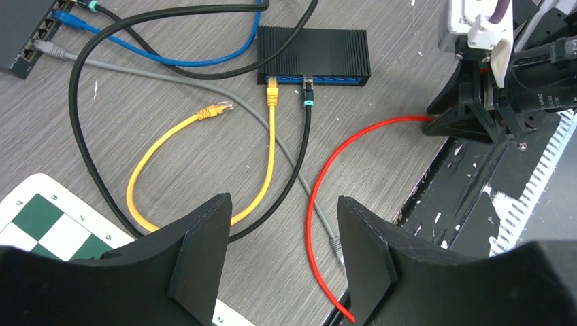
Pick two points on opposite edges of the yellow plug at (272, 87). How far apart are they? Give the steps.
Real size: about 3.6 cm
Opposite edges: (272, 77), (272, 106)
Apparent size = 106 - 77 = 29 px
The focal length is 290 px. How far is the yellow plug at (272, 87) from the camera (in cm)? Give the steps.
Depth = focal length * real size / apparent size = 290 * 3.6 / 29 = 36.0 cm
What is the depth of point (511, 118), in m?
0.272
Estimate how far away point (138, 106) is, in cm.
34.6
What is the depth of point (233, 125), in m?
0.354
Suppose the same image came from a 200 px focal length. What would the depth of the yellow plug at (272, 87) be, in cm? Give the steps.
Depth = focal length * real size / apparent size = 200 * 3.6 / 29 = 24.8 cm
